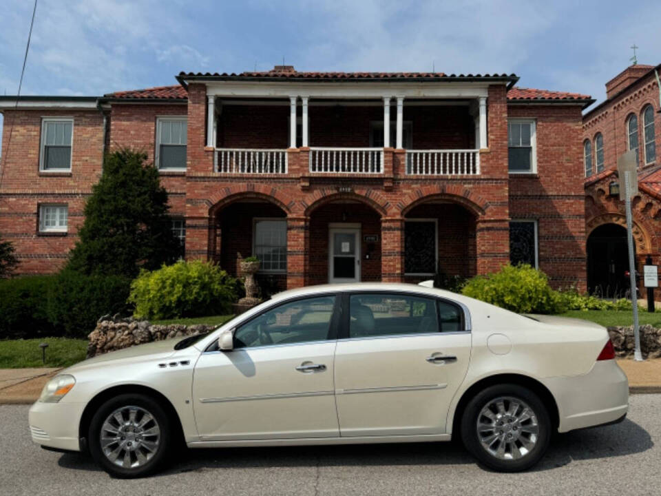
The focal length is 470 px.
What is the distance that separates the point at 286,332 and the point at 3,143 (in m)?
17.4

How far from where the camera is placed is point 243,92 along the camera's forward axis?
13.6 m

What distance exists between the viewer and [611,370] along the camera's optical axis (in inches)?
159

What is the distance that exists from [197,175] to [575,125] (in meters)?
12.6

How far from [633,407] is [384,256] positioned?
8.33 meters

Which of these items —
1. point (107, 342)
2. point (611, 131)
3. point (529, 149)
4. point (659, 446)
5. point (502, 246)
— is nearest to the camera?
point (659, 446)

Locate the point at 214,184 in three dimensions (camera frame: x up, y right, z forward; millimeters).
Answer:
(1853, -3376, 13547)

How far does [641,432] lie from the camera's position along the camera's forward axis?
477cm

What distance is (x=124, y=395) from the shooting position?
3.89 m

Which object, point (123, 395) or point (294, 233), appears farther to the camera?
point (294, 233)

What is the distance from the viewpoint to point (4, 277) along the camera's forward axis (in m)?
14.9

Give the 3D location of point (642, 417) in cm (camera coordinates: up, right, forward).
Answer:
(-191, 351, 524)

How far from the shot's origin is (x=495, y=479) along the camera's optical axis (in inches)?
146

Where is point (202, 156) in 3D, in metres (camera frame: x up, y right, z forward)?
(2.66, -3.75, 13.58)

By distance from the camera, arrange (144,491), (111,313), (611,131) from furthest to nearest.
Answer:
(611,131), (111,313), (144,491)

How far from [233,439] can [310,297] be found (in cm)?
134

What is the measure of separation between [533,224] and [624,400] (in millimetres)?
12755

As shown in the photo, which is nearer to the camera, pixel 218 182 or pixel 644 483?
pixel 644 483

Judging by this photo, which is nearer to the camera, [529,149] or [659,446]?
[659,446]

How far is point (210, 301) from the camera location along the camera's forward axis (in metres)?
11.2

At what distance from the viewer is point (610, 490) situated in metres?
3.49

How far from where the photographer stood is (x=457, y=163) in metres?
15.2

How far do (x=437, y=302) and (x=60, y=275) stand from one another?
9.96m
